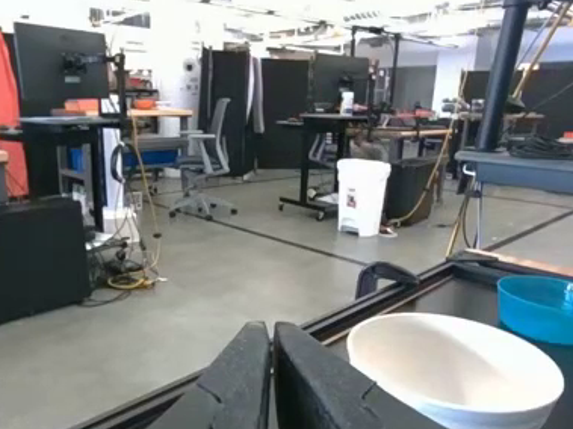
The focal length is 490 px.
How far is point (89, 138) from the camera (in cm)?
330.2
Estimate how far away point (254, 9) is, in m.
5.61
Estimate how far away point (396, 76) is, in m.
5.35
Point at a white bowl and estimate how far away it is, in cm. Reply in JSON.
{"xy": [464, 375], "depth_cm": 40.6}
